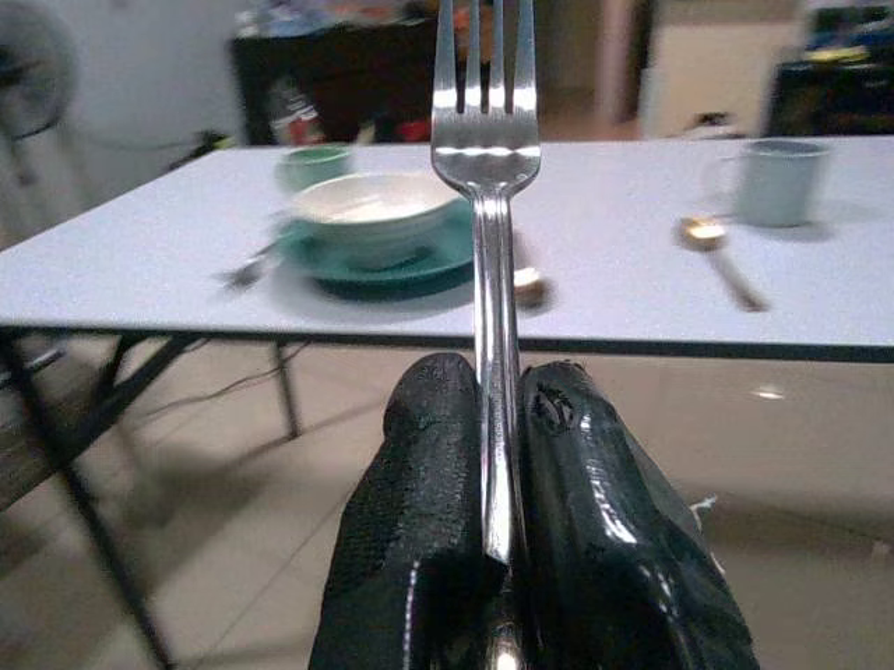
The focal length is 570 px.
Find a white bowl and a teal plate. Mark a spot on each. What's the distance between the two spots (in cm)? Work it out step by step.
White bowl: at (365, 203), depth ≈ 55.6 cm
Teal plate: at (449, 251), depth ≈ 52.6 cm
Gap across the image ≈ 9.7 cm
Depth gap = 55.6 - 52.6 = 3.0 cm
Straight-line distance = √(gap across the image² + depth gap²) = √(9.7² + 3.0²) = 10.2 cm
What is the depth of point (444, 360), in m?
0.088
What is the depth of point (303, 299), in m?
0.502
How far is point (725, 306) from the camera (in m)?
0.454
